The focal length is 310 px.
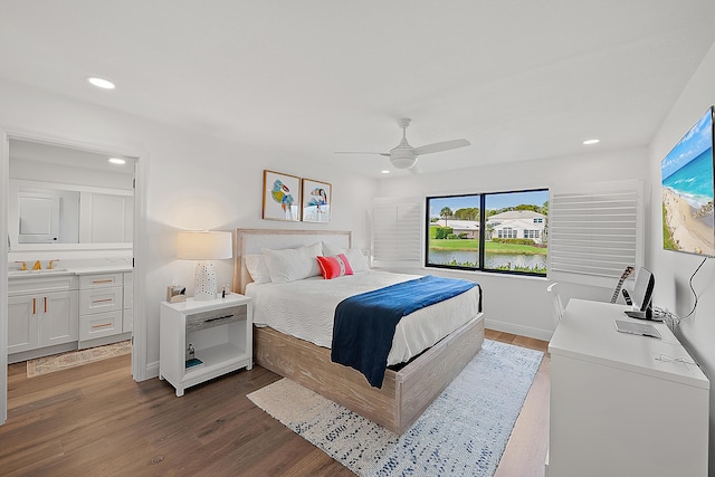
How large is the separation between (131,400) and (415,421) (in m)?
2.29

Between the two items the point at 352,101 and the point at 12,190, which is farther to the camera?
the point at 12,190

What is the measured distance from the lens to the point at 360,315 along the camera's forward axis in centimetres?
232

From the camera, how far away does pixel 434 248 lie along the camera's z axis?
17.5 feet

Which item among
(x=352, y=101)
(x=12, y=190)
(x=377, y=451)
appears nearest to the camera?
(x=377, y=451)

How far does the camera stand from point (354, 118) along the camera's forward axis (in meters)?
2.82

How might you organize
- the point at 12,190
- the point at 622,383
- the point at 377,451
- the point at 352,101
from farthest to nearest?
the point at 12,190 → the point at 352,101 → the point at 377,451 → the point at 622,383

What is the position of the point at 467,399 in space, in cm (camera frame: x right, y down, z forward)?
(93, 136, 261)

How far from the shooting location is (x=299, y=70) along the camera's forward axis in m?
2.02

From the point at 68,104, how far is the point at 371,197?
4108mm

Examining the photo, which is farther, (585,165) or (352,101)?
(585,165)

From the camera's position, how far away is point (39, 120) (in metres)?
2.33

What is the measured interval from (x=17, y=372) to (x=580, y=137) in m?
6.05

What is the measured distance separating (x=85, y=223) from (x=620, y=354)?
5.49 meters

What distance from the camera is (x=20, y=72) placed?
2080mm

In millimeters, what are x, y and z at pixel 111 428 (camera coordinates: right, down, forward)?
(-1724, 1329, 2160)

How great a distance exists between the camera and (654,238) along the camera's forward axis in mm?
3016

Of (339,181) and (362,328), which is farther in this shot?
(339,181)

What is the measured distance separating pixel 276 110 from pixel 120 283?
2.95 meters

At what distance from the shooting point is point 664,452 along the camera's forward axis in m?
1.31

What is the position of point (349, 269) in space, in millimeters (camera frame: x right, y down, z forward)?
(-110, 409, 4035)

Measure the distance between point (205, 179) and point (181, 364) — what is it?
1828mm

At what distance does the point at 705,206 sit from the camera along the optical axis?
1.49 metres
